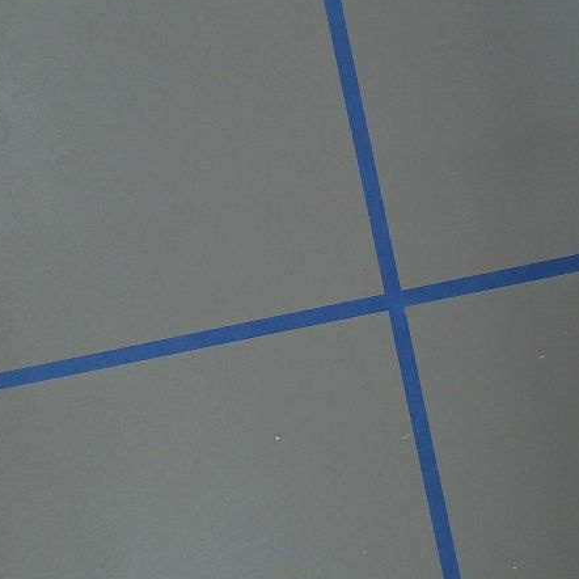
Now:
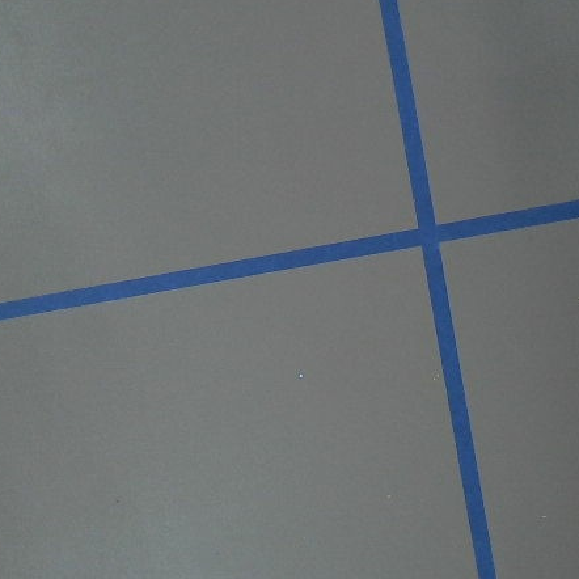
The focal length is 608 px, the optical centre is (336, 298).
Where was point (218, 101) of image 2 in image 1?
[190, 178]
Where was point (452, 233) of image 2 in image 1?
[417, 298]
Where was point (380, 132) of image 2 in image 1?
[345, 204]
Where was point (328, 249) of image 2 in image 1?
[299, 316]
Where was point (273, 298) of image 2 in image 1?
[248, 363]
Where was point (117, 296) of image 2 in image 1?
[98, 366]
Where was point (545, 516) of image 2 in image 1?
[516, 567]
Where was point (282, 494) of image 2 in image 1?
[262, 553]
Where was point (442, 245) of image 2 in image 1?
[407, 310]
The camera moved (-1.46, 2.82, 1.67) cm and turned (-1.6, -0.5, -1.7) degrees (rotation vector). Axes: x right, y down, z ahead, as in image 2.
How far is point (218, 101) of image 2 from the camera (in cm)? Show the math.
In image 1: (190, 178)
Lens distortion: small
Corrected for the turn = (190, 178) rotated by (1.6, 0.5, 1.7) degrees = (199, 156)
Disparity in y = 156 - 101 = 55 px
Pixels from centre = 156 - 298 = -142 px
Depth = (focal length * move down - pixels from centre * move ahead) / disparity = (608 * 2.82 - (-142) * 1.67) / 55 = (1714.56 - (-237.14)) / 55 = 1951.7 / 55 = 35.5 cm
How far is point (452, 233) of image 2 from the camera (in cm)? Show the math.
In image 1: (417, 298)
Lens distortion: small
Corrected for the turn = (417, 298) rotated by (1.6, 0.5, 1.7) degrees = (423, 283)
Disparity in y = 283 - 233 = 50 px
Pixels from centre = 283 - 298 = -15 px
Depth = (focal length * move down - pixels from centre * move ahead) / disparity = (608 * 2.82 - (-15) * 1.67) / 50 = (1714.56 - (-25.05)) / 50 = 1739.61 / 50 = 34.8 cm
